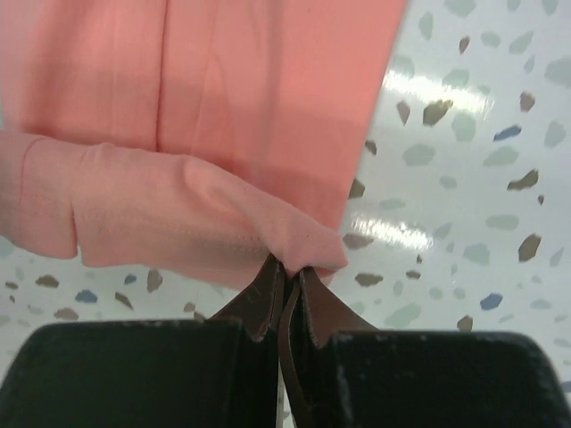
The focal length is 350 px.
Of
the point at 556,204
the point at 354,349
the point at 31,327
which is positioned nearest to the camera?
the point at 354,349

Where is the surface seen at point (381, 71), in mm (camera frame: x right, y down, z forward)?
(52, -87, 205)

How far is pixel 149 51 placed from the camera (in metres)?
0.202

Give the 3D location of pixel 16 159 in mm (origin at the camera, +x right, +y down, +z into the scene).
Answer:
(-128, -28, 160)

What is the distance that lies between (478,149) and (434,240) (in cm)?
6.5

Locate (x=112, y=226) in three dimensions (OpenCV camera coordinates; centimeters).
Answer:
(-8.3, 0.3, 16.2)

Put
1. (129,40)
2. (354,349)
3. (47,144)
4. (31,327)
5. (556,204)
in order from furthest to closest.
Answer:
(31,327), (556,204), (129,40), (47,144), (354,349)

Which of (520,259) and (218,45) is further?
(520,259)

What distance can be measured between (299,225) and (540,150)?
173 millimetres

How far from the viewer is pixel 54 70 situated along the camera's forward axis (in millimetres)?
206

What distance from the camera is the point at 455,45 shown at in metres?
0.201

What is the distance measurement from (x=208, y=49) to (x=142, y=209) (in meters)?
0.108

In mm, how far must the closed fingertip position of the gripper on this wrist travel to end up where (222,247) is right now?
32

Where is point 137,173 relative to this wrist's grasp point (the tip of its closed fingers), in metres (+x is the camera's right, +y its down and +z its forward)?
(-0.066, -0.038, 0.004)

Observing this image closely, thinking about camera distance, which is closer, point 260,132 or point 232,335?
point 232,335

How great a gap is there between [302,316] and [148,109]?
0.180m

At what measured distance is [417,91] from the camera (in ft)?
0.689

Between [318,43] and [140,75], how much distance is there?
10.7 centimetres

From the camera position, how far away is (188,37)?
7.97 inches

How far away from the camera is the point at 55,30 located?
7.81 inches

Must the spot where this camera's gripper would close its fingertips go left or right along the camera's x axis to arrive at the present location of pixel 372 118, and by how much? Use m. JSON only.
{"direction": "right", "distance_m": 0.051}

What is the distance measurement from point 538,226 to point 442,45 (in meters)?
0.133

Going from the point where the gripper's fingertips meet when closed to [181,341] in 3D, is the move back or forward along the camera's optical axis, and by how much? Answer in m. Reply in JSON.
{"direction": "back", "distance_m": 0.117}

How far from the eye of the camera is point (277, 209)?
0.140 metres

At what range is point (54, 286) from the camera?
0.273 m

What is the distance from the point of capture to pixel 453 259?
0.242 m

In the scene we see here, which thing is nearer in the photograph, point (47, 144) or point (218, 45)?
point (47, 144)
